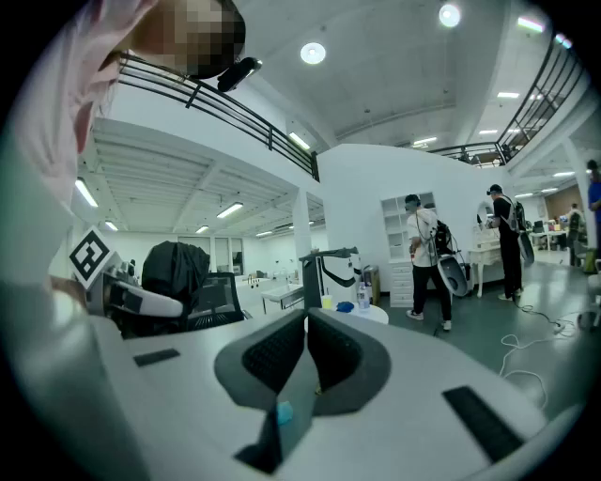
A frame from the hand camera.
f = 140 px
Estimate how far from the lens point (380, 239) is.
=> 8.5 ft
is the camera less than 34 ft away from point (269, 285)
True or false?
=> true
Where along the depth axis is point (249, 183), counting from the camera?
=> 8.9 ft
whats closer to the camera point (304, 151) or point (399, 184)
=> point (399, 184)
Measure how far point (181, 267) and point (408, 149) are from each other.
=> 12.0 ft
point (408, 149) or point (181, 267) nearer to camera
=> point (181, 267)
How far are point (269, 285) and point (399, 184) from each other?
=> 15.1 ft
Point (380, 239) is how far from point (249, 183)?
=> 9.4 ft
